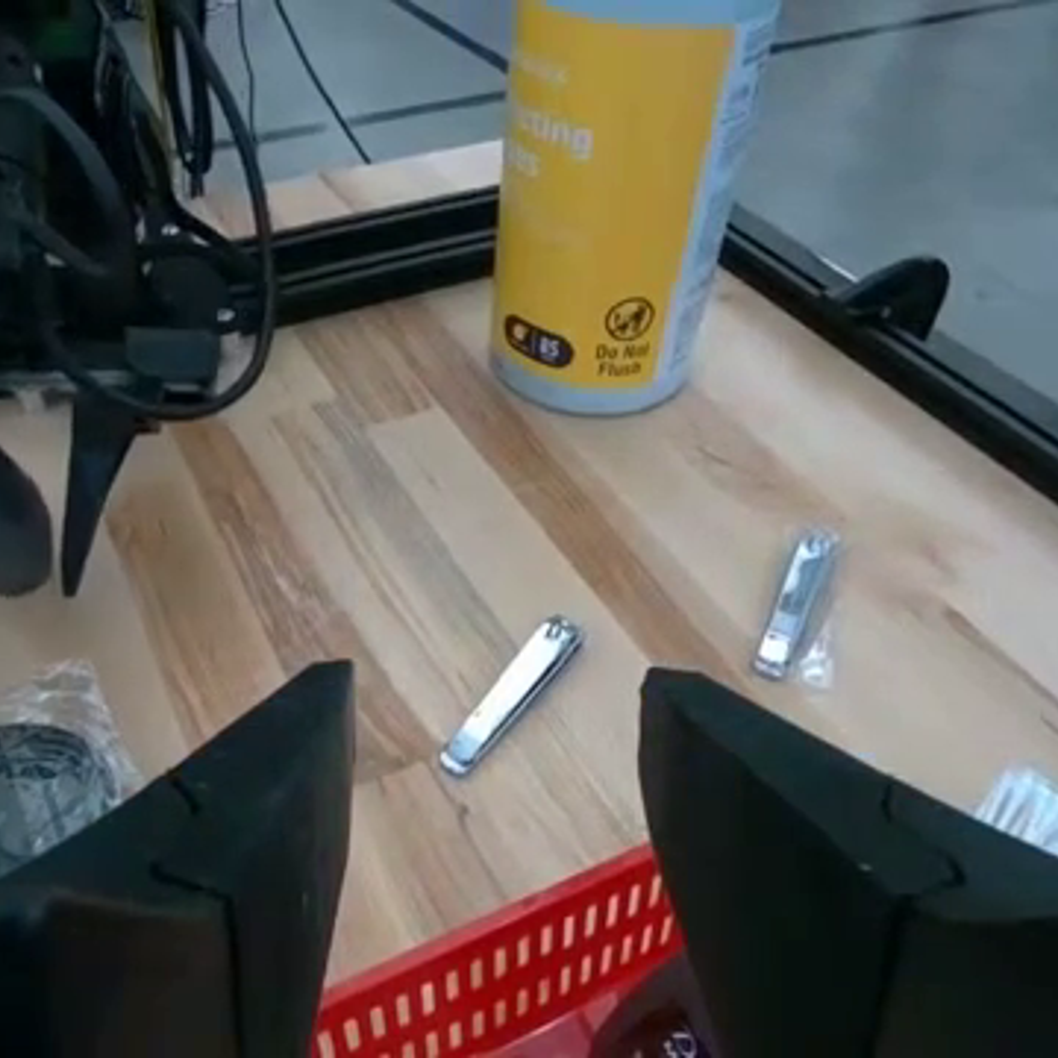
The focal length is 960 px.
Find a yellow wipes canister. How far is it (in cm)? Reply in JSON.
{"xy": [630, 69], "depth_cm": 37.0}
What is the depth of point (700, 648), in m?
0.38
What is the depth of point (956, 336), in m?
2.13
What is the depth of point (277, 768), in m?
0.08
